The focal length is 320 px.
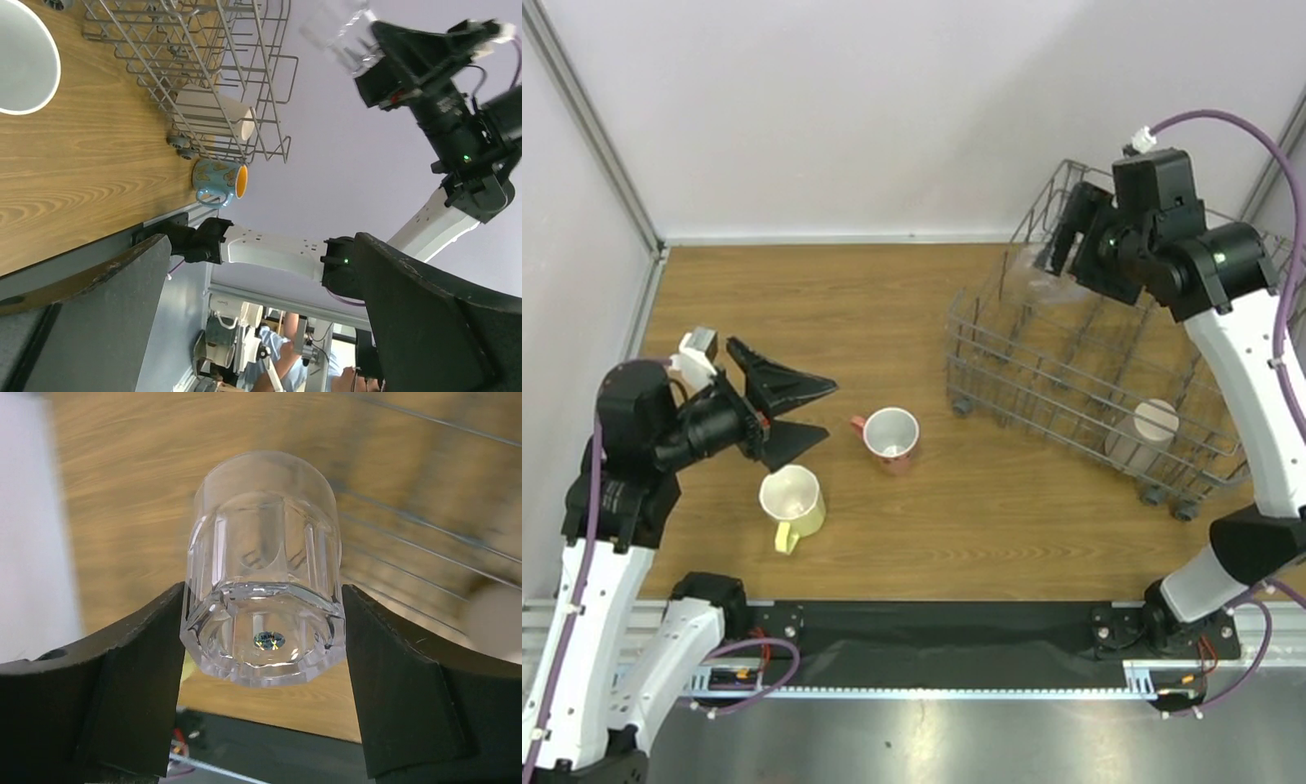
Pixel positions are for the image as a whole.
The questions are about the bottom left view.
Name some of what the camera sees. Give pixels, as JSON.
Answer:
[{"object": "small clear glass", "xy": [261, 514]}]

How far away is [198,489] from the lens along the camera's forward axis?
0.582 metres

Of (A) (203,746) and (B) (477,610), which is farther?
(A) (203,746)

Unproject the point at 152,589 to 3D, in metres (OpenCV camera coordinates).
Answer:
(-0.222, -0.001, 0.628)

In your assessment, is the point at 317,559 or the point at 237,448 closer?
the point at 317,559

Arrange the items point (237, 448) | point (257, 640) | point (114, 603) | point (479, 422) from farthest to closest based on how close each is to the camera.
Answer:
1. point (114, 603)
2. point (237, 448)
3. point (479, 422)
4. point (257, 640)

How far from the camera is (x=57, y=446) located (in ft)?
2.323

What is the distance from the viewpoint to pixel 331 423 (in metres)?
0.478

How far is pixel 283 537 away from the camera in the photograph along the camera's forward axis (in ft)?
0.432

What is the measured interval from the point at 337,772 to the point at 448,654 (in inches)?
19.23

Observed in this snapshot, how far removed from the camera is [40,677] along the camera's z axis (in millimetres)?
55

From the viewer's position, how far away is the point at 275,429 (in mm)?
517

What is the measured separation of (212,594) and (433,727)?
0.083m

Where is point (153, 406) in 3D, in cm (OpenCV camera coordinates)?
(-21.8, -35.8, 61.6)

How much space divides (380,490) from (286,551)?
375 mm

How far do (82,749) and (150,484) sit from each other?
2.102 feet

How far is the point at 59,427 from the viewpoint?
681 millimetres

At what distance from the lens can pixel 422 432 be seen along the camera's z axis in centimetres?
42.4
